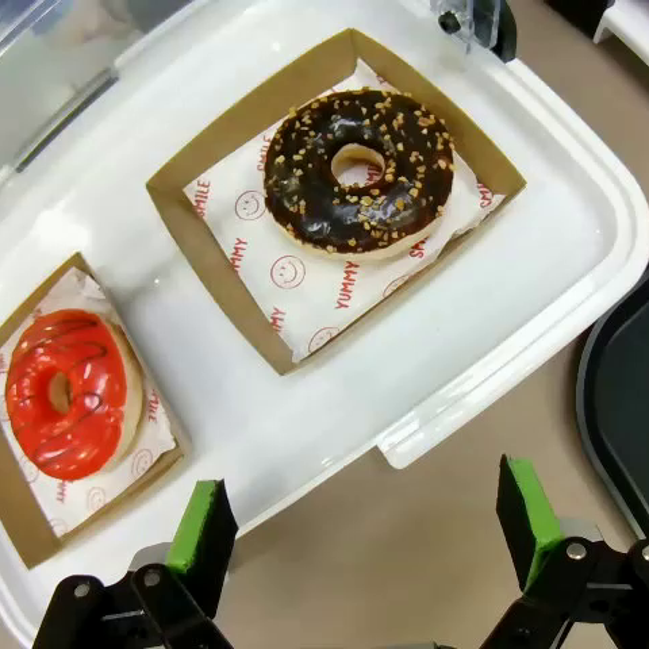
Q1. To start with the leftmost of the two items in the image, which should the arm pick up, the red-iced donut @ 73,379 or the chocolate donut @ 380,127?
A1. The red-iced donut.

Q2. If I want a cropped picture showing the red-iced donut @ 73,379 without the chocolate donut @ 380,127, should I cut from the right or left side?
A2. Right.

